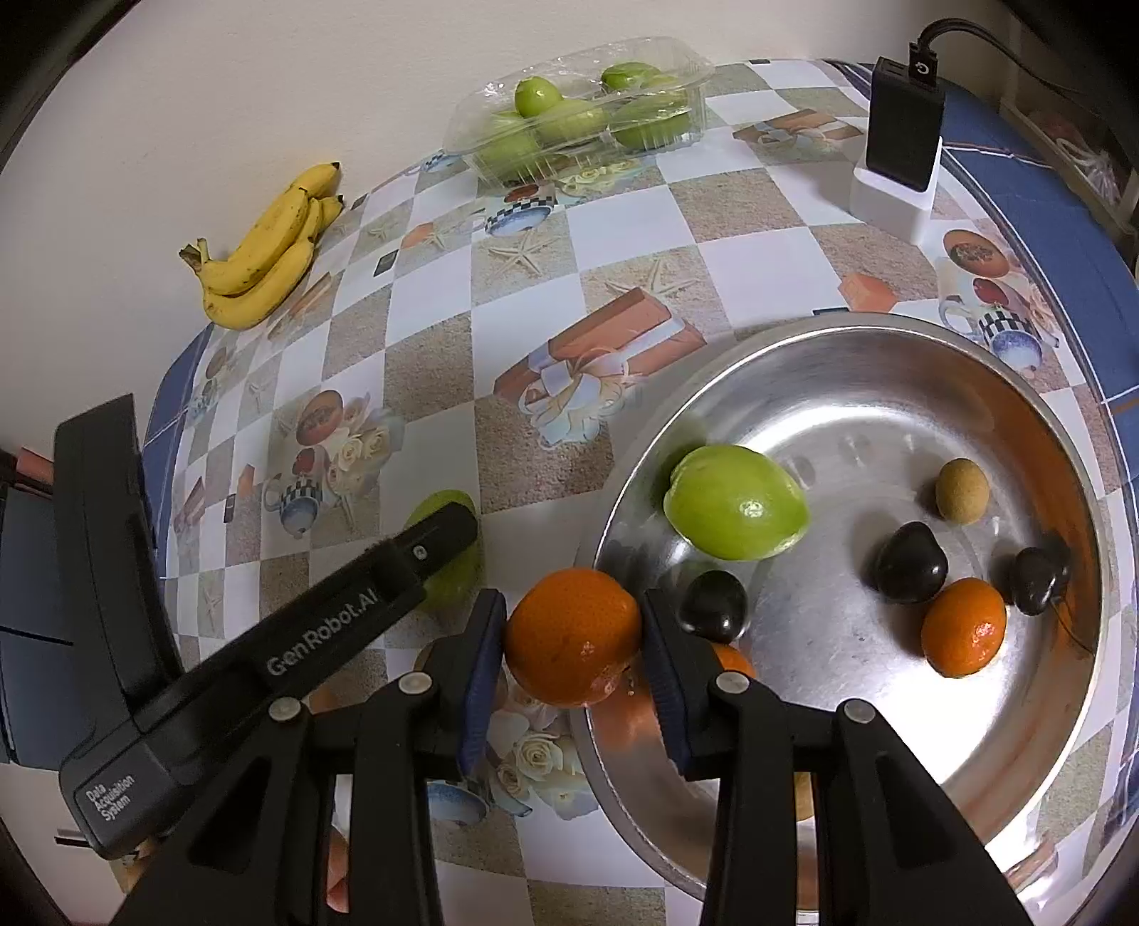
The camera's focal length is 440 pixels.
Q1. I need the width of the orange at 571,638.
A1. About 1.3 inches

